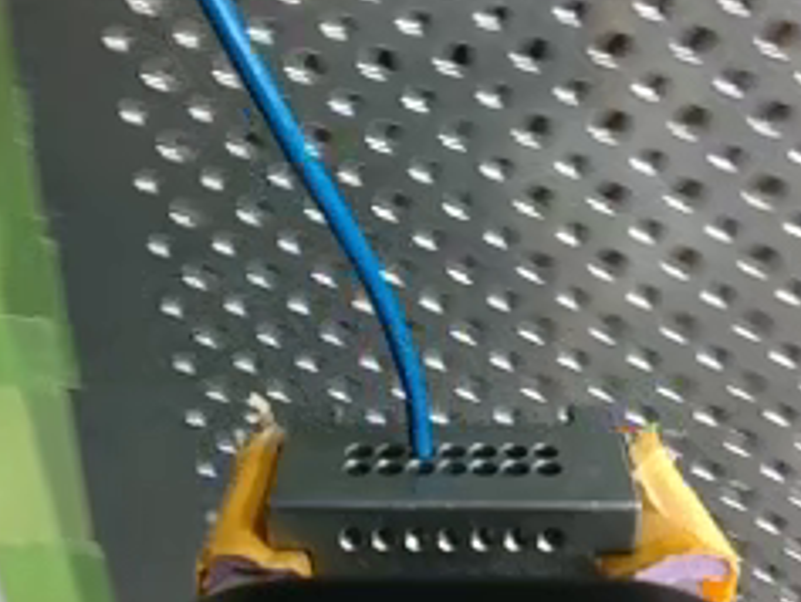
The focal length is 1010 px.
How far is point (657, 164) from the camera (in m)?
0.27
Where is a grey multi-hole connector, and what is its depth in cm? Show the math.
Position in the image: (518, 505)
Endpoints: (271, 500), (632, 492)
Span in pixels = sqrt((632 - 271)^2 + (500 - 492)^2) = 361 px
Physical span ≈ 4.0 cm
Depth = focal length * physical span / span in pixels = 1010 * 4.0 / 361 = 11.2 cm
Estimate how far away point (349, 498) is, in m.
0.11
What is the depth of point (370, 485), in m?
0.12
